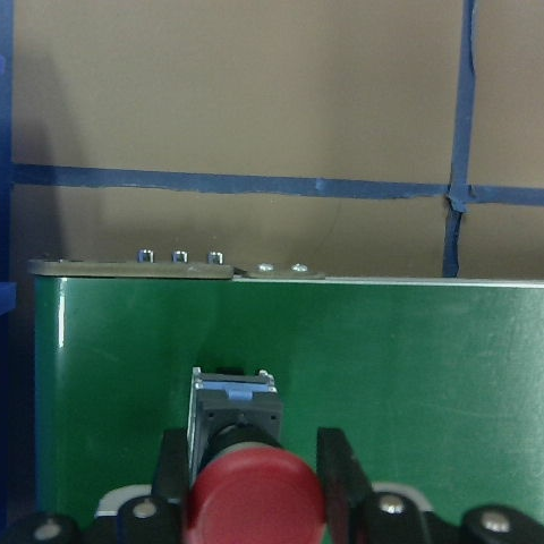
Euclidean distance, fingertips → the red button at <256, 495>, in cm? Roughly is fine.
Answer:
4 centimetres
